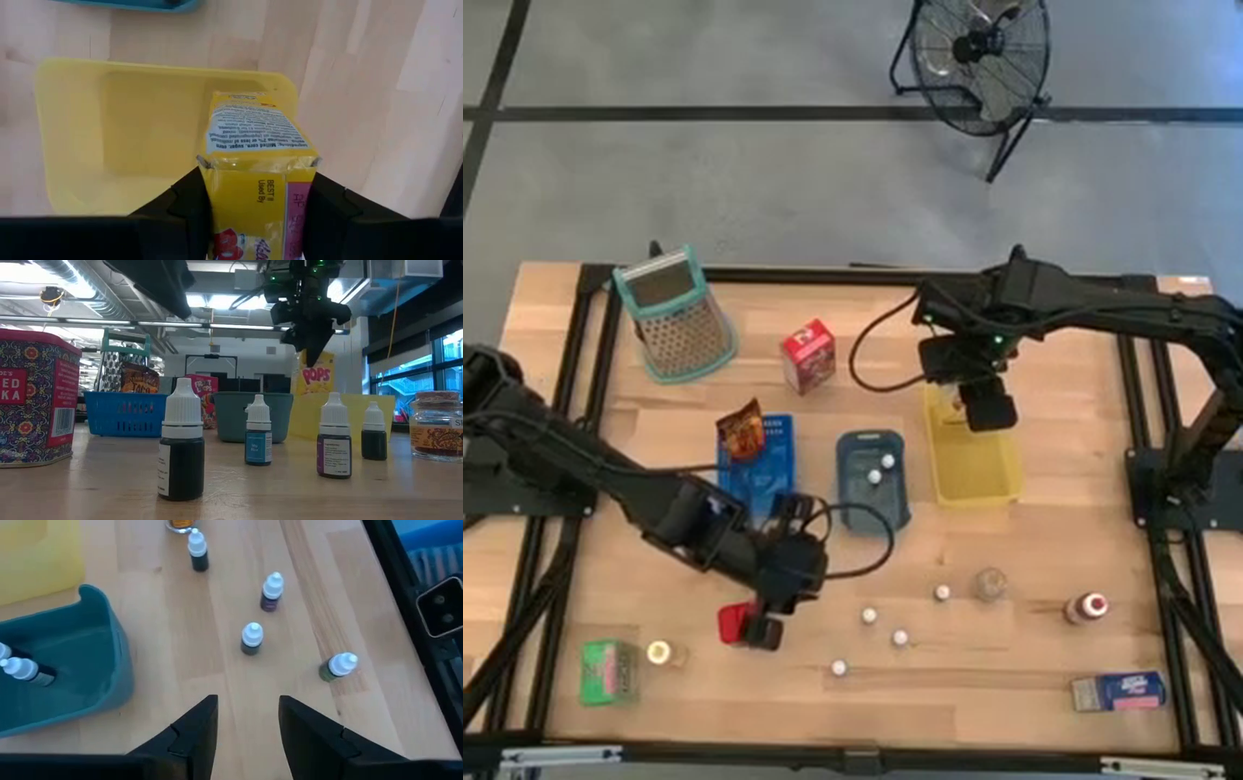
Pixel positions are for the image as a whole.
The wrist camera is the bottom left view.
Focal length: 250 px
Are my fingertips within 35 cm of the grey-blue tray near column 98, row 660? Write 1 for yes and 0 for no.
1
